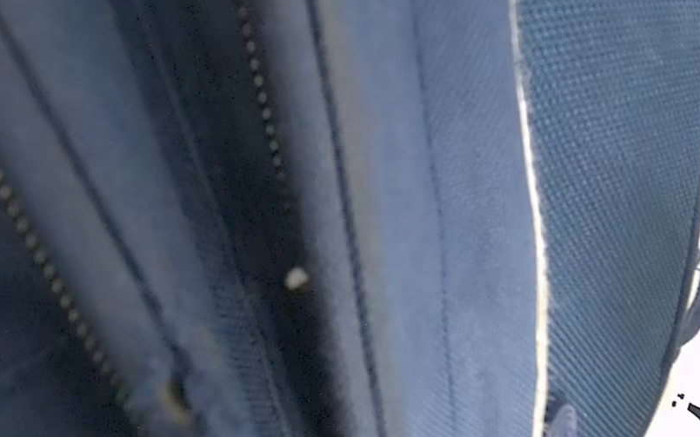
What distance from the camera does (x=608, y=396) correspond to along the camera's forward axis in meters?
0.154

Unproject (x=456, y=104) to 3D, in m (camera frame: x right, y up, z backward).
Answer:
(0.012, 0.011, -0.070)

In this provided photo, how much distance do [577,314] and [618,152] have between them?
0.035m

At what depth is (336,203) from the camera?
0.059m

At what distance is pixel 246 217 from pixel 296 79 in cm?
1.4

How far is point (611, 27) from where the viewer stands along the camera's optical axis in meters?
0.132

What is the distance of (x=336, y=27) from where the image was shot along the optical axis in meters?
0.055

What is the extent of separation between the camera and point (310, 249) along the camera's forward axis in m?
0.061

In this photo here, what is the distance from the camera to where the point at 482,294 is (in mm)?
83

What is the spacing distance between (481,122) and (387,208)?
0.062 feet

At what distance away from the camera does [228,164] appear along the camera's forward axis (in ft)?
0.192

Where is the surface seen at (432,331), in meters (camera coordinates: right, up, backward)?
(0.010, -0.013, -0.074)

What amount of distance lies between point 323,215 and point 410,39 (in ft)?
0.061

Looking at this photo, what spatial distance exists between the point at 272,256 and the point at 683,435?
2.593ft

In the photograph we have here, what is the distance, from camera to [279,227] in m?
0.060

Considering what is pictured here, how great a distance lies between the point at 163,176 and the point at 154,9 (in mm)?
14

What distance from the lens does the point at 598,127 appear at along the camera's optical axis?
0.135 m

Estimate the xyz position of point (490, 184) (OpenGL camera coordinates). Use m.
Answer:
(0.018, 0.004, -0.079)
